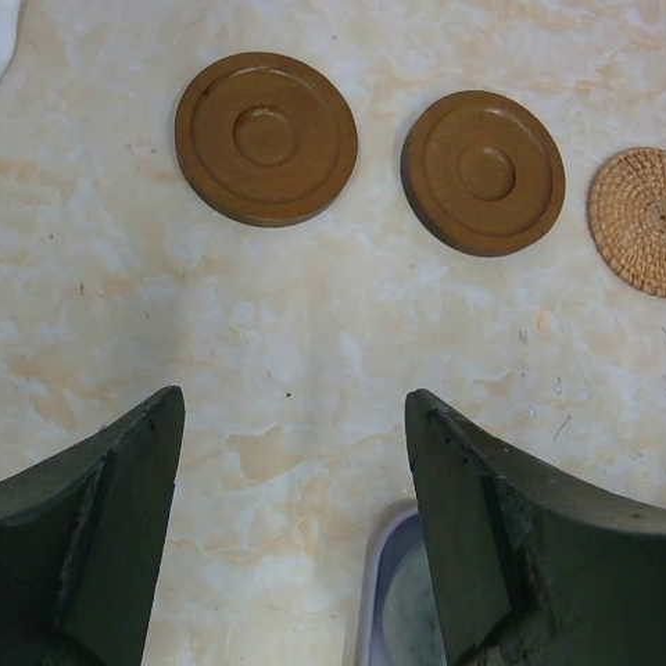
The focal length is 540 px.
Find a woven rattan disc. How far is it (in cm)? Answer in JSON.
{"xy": [655, 211], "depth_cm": 36.5}
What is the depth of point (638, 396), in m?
0.34
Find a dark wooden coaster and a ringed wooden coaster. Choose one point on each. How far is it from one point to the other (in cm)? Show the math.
Dark wooden coaster: at (483, 174), depth ≈ 34.6 cm
Ringed wooden coaster: at (267, 138), depth ≈ 32.5 cm
Gap in the image plane ≈ 13.9 cm
Depth gap = 34.6 − 32.5 = 2.1 cm
Total distance = √(gap in the image plane² + depth gap²) = √(13.9² + 2.1²) = 14.1 cm
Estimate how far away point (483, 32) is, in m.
0.37
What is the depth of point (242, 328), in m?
0.31
